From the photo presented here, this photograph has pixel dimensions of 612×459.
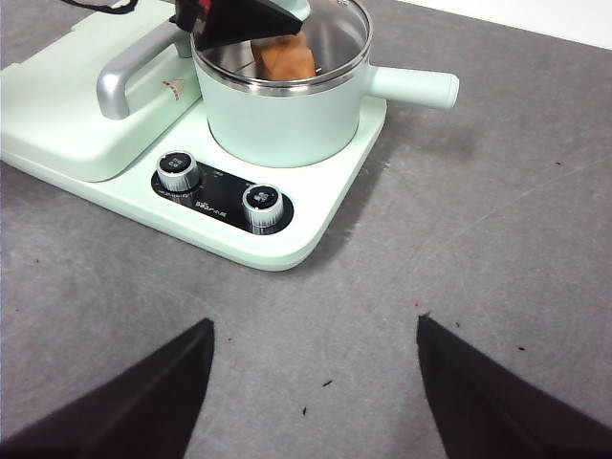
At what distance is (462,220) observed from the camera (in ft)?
1.454

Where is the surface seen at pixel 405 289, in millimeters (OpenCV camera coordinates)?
(84, 56, 393)

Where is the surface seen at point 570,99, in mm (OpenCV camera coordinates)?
(340, -170, 573)

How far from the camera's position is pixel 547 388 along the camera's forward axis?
13.47 inches

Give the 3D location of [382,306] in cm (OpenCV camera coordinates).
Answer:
(6.1, 7.0, 38.1)

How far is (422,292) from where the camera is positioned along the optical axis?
0.391 meters

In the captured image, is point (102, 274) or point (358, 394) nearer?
point (358, 394)

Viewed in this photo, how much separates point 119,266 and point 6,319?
0.316 ft

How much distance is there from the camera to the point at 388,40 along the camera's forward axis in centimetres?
64.9

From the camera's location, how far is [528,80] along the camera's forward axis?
0.597 metres

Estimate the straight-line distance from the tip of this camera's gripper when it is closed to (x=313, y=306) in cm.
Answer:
25.9

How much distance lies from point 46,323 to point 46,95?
21.0 centimetres

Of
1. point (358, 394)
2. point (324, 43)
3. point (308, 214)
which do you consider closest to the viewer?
point (358, 394)

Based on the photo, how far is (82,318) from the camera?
365 millimetres

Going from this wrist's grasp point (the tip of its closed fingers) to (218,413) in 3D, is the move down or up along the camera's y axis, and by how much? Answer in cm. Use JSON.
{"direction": "down", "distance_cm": 10.9}

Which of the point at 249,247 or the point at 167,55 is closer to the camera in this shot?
the point at 249,247

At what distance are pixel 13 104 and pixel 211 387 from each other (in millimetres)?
313

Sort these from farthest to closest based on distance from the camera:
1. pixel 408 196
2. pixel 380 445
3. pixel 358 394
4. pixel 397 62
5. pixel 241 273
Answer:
1. pixel 397 62
2. pixel 408 196
3. pixel 241 273
4. pixel 358 394
5. pixel 380 445

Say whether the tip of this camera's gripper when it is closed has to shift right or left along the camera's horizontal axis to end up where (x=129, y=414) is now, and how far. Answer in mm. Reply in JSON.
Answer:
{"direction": "left", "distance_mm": 34}

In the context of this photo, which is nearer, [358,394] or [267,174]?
[358,394]

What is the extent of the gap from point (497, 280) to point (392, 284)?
9.8 cm

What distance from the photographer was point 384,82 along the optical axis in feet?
1.283

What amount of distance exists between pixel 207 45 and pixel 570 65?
0.534m

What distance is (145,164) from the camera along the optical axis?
1.301 feet

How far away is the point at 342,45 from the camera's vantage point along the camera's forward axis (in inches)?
16.30

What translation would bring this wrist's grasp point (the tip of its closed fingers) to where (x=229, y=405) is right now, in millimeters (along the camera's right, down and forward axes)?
(-65, 105, 203)

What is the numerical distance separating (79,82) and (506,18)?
0.624 meters
